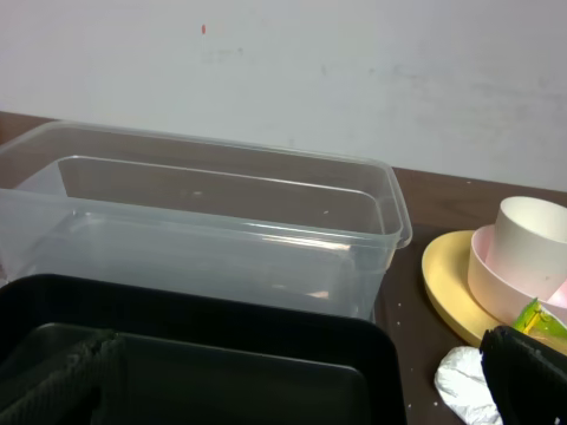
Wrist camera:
In the camera's view, shifting the gripper which way, right or left, would widen the sideways gap to the white cup? Answer: Left
With the gripper at the image centre, which of its sides is less likely to bump the white cup, left or right? Answer: Left
